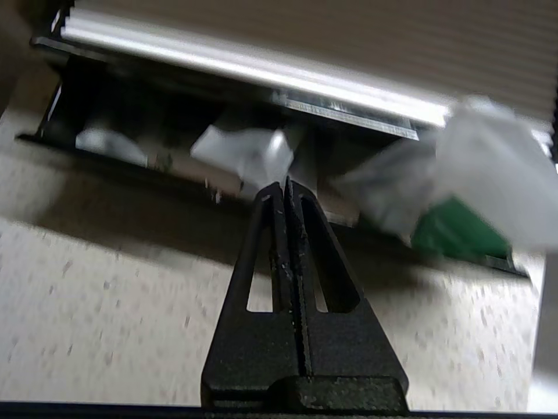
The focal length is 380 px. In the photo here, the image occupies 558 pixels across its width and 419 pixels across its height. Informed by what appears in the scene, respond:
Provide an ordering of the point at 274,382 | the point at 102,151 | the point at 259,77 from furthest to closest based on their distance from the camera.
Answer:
the point at 102,151 > the point at 259,77 > the point at 274,382

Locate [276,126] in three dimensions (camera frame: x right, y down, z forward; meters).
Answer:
(-0.001, -0.034, 0.158)

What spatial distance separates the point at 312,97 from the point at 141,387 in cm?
16.0

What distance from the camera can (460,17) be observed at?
16.4 cm

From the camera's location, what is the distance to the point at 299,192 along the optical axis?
4.84 inches

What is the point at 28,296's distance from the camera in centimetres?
18.9

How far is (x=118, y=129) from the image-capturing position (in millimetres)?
183

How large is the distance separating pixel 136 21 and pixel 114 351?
155mm

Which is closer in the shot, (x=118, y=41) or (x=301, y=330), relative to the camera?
(x=301, y=330)

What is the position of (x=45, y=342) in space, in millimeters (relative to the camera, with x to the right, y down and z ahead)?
(-120, 68, 185)

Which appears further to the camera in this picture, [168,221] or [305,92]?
[168,221]

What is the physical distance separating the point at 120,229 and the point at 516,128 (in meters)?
0.18

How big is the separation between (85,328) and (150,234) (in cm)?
5.8

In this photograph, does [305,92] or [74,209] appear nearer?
[305,92]

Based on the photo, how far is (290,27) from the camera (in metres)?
0.15

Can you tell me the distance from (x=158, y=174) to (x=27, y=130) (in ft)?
0.35

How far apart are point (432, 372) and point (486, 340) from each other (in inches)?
1.33

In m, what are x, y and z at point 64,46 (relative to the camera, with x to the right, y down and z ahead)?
(-0.086, -0.065, 0.146)

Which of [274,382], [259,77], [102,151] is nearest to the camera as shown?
[274,382]

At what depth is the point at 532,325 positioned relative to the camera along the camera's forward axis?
0.21m

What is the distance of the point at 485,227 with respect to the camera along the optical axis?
0.13 meters

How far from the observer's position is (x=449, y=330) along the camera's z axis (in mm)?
202

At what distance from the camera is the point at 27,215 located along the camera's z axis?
19.7 cm
